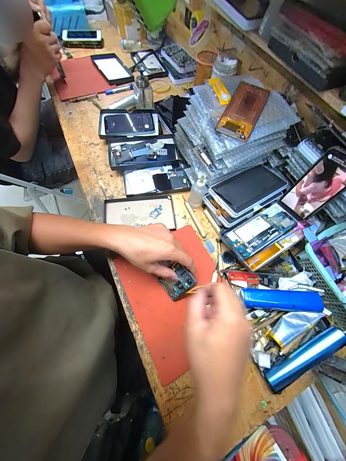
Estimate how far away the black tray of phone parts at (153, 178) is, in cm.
44.0
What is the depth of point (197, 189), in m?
0.376
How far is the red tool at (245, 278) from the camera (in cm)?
35.9
